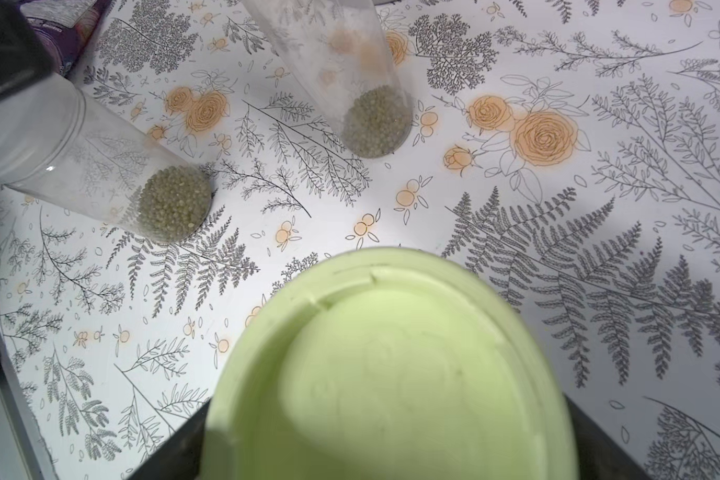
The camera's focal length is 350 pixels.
For alignment with the short jar seen at column 93, row 157, the direction of travel is left.
Centering the claw on the green lid seen at column 386, row 384 means moving it 0.000 m to the right and 0.023 m up.
Judging by the wrist camera, the tool tip reaches alignment with the short jar seen at column 93, row 157 by moving up.
Along the tool axis, the short jar seen at column 93, row 157 sits beyond the tool tip by 0.132 m.
